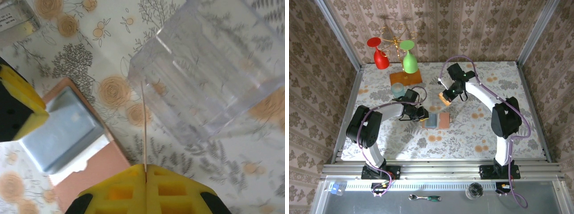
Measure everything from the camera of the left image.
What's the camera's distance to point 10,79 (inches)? 6.6
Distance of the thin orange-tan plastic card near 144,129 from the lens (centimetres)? 19.3
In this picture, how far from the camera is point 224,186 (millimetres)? 198
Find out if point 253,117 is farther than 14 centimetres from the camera Yep
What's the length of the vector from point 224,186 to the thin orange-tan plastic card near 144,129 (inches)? 4.5
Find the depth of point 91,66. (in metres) 0.219
